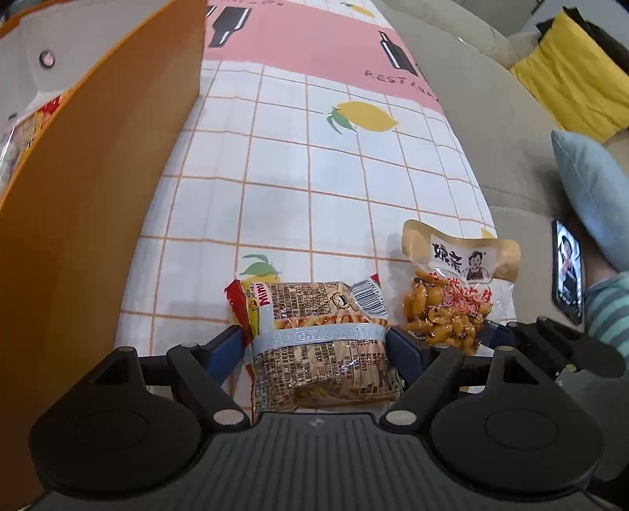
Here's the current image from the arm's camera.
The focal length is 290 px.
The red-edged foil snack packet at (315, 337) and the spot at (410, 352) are 42 millimetres apart.
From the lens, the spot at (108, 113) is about 82 millimetres away.
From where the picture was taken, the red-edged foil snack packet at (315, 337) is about 127 millimetres away.
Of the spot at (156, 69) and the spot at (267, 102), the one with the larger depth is the spot at (267, 102).
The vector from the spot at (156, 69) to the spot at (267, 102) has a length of 140 millimetres.
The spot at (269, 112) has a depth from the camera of 232 millimetres.
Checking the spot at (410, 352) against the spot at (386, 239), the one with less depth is the spot at (410, 352).
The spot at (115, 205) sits 114 millimetres from the camera.
